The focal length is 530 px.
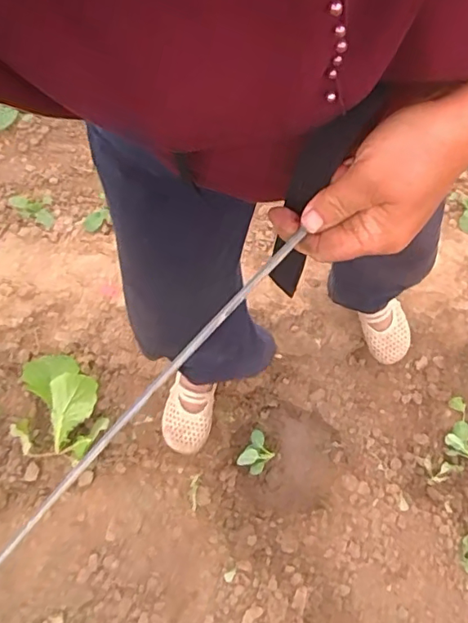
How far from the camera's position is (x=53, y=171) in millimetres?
1490

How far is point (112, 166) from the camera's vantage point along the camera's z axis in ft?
1.888

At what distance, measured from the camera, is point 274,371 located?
4.032ft

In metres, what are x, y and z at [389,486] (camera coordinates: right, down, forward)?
(0.334, 0.359, 1.134)

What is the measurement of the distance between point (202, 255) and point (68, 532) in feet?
2.511

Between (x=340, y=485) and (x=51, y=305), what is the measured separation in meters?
0.765

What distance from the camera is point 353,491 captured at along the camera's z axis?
1.136 metres

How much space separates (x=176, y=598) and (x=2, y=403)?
0.557 meters

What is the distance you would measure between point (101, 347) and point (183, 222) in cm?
73.5

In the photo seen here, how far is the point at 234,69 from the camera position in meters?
0.238

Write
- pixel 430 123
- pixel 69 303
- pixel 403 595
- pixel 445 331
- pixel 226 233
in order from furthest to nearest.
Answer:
pixel 69 303 > pixel 445 331 > pixel 403 595 > pixel 226 233 > pixel 430 123

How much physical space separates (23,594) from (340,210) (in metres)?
1.126

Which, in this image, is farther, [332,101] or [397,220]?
[397,220]

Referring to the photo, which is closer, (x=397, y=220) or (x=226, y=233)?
(x=397, y=220)

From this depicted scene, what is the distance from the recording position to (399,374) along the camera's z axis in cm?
118.8

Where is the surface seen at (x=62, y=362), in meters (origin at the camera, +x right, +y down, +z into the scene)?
(-0.379, 0.101, 1.294)

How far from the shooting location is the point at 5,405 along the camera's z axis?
128.5cm

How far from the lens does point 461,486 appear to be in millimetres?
1107

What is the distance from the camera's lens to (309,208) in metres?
0.315

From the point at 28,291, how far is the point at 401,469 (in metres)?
0.929

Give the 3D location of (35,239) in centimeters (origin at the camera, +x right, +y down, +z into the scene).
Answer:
(-47.8, -19.0, 136.6)

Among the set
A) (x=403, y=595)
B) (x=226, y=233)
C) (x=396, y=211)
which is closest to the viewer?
(x=396, y=211)

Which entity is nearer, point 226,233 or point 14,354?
point 226,233
